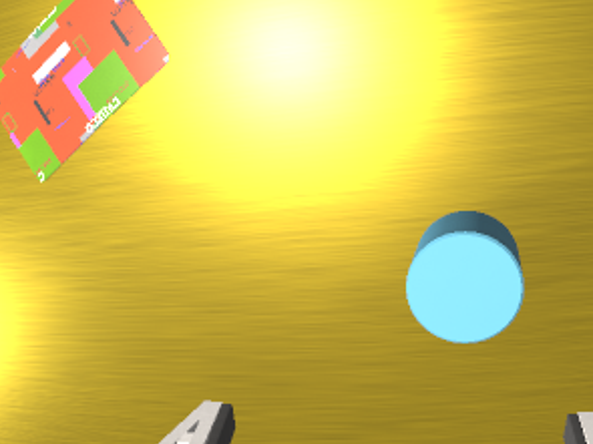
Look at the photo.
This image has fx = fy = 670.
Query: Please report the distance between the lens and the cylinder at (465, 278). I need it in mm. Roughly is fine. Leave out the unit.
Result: 214
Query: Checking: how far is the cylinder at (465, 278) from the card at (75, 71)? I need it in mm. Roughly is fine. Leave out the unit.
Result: 180
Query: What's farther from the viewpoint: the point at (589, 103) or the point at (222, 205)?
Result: point at (222, 205)
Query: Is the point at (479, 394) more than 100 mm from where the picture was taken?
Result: yep
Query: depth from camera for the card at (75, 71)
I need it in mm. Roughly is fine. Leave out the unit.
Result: 272
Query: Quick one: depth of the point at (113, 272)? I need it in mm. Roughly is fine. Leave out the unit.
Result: 289
